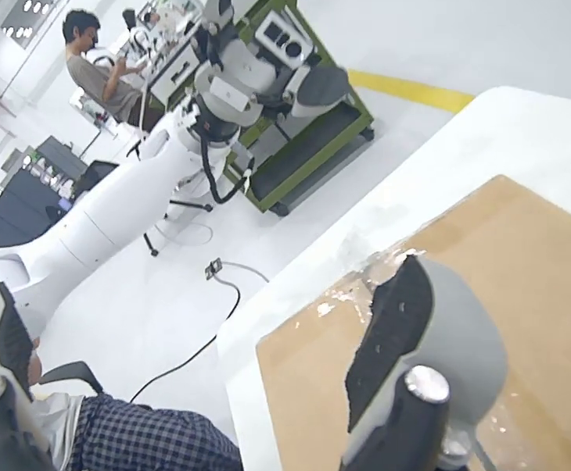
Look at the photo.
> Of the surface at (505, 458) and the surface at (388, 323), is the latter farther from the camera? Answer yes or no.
no
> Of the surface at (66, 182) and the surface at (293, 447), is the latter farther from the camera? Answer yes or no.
no
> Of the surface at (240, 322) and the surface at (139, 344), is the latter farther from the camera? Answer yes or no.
yes
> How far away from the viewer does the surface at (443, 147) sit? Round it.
58cm
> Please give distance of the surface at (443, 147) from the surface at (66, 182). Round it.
524cm
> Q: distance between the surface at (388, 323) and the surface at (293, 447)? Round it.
22cm
